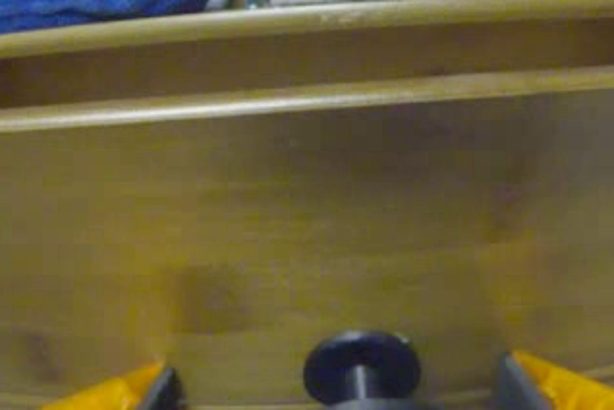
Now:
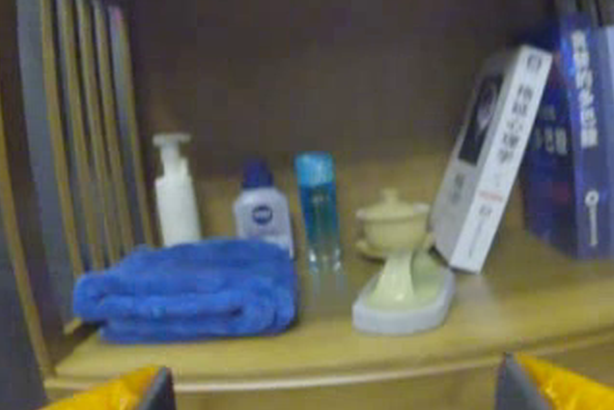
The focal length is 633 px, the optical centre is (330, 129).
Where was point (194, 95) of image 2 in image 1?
out of view
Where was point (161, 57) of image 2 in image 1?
out of view
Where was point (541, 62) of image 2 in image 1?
out of view
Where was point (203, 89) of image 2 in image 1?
out of view
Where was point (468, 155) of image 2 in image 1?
out of view
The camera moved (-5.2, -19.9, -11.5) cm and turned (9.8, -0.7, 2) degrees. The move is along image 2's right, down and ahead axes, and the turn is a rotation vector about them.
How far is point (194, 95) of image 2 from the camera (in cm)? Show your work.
Match in image 1: out of view, so can't triangulate
Estimated depth ~ 76.6 cm
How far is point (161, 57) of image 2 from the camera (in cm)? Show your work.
Match in image 1: out of view, so can't triangulate
Estimated depth ~ 76.4 cm
